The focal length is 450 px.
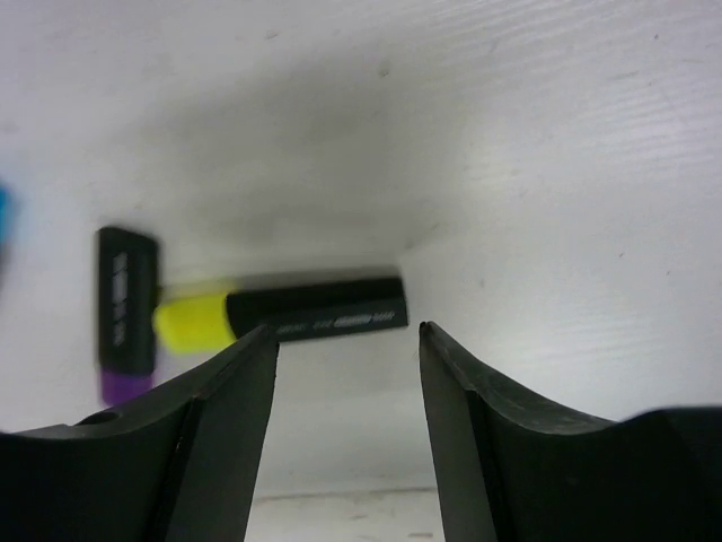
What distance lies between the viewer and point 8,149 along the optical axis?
159 millimetres

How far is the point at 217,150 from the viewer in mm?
153

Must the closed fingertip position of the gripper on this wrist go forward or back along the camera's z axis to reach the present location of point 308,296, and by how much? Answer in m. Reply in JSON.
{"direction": "forward", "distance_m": 0.030}

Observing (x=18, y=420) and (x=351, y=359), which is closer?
(x=351, y=359)

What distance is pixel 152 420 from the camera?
2.77 inches

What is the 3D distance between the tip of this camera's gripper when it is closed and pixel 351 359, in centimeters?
6.4

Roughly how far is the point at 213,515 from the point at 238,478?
0.055 feet

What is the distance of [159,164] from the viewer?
0.517 feet

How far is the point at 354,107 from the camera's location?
14.1cm

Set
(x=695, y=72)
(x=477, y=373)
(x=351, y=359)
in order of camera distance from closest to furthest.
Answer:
1. (x=477, y=373)
2. (x=695, y=72)
3. (x=351, y=359)

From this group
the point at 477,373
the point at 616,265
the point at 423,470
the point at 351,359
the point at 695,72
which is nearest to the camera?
the point at 477,373

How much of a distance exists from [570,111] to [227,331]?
0.484ft

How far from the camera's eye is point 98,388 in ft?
0.783

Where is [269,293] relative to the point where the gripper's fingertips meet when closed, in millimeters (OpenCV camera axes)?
(-33, -12, 34)

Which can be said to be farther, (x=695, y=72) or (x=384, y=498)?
(x=384, y=498)

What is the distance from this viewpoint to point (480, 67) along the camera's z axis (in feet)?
0.429

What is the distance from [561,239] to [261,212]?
4.38 inches

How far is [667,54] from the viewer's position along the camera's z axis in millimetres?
125

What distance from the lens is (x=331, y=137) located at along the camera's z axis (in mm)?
147

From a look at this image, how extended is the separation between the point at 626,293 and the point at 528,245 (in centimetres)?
4.7

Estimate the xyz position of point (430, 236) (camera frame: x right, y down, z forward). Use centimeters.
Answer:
(2.5, -1.4, 16.7)

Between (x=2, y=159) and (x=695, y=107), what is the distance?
234 millimetres

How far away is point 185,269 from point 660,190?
0.591 ft

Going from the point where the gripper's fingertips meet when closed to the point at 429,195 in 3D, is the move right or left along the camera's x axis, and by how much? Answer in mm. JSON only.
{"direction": "right", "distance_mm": 28}

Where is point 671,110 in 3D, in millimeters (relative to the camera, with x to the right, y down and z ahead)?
(94, -50, 134)

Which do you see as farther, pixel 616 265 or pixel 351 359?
pixel 351 359

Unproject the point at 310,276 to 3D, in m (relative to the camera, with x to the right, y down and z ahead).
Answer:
(-0.021, 0.001, 0.182)
